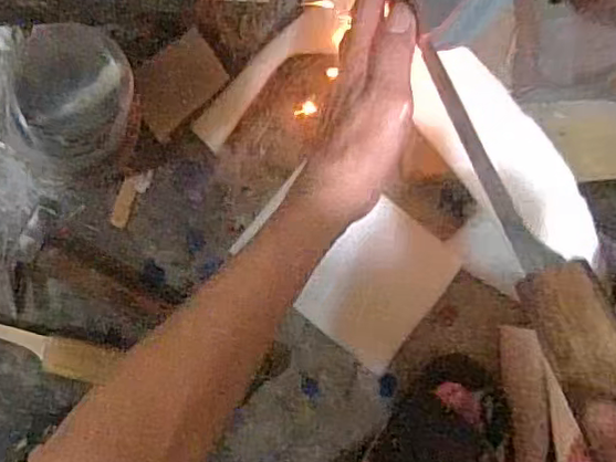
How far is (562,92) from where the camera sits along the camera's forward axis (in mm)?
527

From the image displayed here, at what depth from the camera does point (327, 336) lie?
0.58 meters

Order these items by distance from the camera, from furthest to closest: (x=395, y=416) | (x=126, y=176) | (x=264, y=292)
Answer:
(x=395, y=416) → (x=126, y=176) → (x=264, y=292)

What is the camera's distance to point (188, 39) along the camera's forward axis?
522 millimetres

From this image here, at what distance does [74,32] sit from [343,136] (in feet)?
0.79

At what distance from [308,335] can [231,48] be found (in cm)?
26.0

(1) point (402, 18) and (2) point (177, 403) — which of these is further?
(1) point (402, 18)

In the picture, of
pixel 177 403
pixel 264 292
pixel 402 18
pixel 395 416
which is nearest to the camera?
pixel 177 403

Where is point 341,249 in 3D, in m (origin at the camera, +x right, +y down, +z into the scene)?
(0.024, 0.016, 0.581)

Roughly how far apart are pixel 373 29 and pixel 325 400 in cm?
32.6

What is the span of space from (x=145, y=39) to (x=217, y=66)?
2.60 inches

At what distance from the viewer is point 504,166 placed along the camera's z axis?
20.59 inches

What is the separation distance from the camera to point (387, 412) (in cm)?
58.2

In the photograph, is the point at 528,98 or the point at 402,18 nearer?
the point at 402,18

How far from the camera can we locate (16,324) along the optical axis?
50.0 centimetres

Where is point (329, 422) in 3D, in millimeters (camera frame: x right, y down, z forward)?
(13, 166, 577)

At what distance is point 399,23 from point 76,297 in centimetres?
33.1

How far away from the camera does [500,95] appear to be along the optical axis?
1.685 ft

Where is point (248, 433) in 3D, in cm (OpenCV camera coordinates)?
(-5.6, 17.7, 56.6)

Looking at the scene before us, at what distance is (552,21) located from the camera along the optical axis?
1.724 ft

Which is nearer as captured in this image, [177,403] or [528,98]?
[177,403]

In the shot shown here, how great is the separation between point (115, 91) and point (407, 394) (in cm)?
35.9

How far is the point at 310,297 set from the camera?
0.58m
